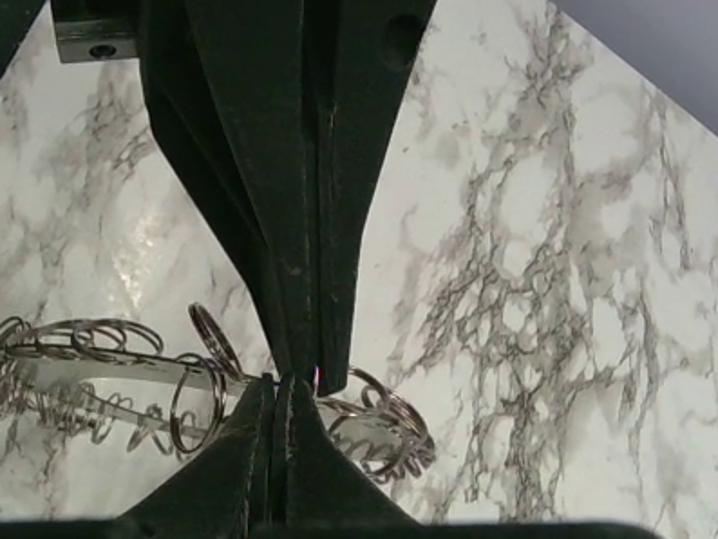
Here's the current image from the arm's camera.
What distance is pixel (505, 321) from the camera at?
About 510mm

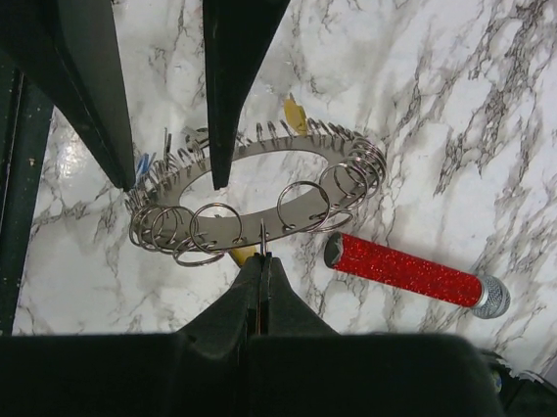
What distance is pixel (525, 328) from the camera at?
About 524mm

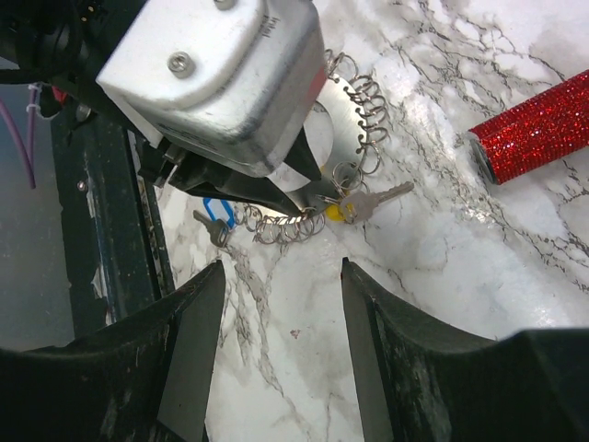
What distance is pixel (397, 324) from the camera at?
About 84mm

